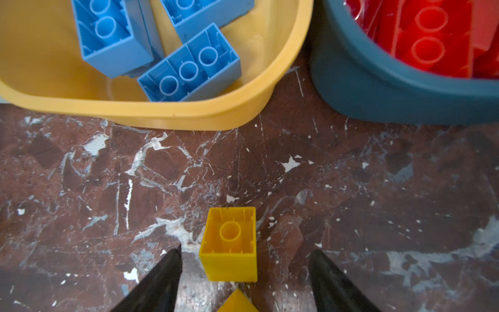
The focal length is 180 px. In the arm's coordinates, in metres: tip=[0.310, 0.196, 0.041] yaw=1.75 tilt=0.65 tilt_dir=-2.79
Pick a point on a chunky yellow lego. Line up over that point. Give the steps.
Chunky yellow lego: at (227, 251)
Spot straight below the gripper: (241, 256)
Offset right in the picture ≈ -0.008 m
Offset up in the picture ≈ 0.000 m
Picture right, in the arm's axes = (cos(yaw), sin(yaw)) = (cos(1.75), sin(1.75)) = (-0.178, 0.984)
Picture up, in the arm's axes = (-sin(yaw), cos(yaw)) = (-0.984, -0.178)
Move = offset right · picture right + offset up · picture up = -0.008 · (-0.178, 0.984) + 0.000 · (-0.984, -0.178) = (0.001, -0.008) m
New position = tip + move = (0.310, 0.196) + (0.001, -0.008) = (0.311, 0.188) m
Length of the move = √(0.001² + (-0.008)²) = 0.008 m
Already lined up (within 0.02 m)? 0.008 < 0.02, so yes
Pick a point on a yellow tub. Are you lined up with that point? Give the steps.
Yellow tub: at (49, 81)
Spot straight below the gripper: (241, 256)
Offset right in the picture ≈ -0.113 m
Offset up in the picture ≈ 0.094 m
Picture right, in the arm's axes = (cos(yaw), sin(yaw)) = (cos(1.75), sin(1.75)) = (-0.178, 0.984)
Picture up, in the arm's axes = (-sin(yaw), cos(yaw)) = (-0.984, -0.178)
Move = offset right · picture right + offset up · picture up = -0.113 · (-0.178, 0.984) + 0.094 · (-0.984, -0.178) = (-0.072, -0.128) m
New position = tip + move = (0.310, 0.196) + (-0.072, -0.128) = (0.238, 0.068) m
Length of the move = √((-0.072)² + (-0.128)²) = 0.147 m
Lined up (within 0.02 m)? 0.147 ≥ 0.02, so no
